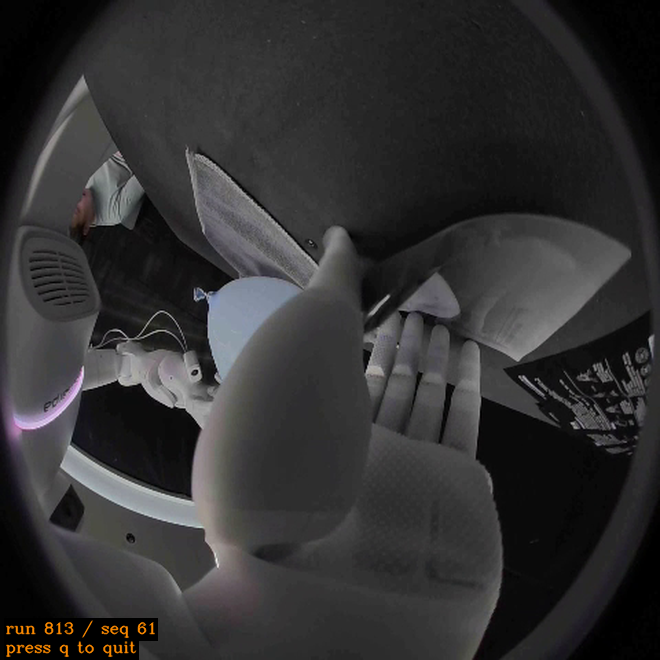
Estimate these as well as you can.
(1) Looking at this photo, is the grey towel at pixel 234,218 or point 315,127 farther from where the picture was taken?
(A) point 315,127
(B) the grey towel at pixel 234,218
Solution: (B)
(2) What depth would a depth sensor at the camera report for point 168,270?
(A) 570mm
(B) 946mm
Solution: (B)
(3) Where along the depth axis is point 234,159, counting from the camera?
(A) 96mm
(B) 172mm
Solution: (A)
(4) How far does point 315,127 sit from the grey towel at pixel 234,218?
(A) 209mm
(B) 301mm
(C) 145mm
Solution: (C)
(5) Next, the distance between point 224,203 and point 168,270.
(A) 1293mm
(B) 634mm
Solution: (A)
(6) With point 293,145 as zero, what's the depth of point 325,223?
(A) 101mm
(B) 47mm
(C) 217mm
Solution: (B)
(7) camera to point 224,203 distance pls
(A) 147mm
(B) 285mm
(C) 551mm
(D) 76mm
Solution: (A)
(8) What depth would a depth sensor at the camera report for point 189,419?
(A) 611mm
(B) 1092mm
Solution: (B)
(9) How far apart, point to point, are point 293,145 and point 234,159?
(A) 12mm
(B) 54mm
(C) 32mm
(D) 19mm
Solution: (B)
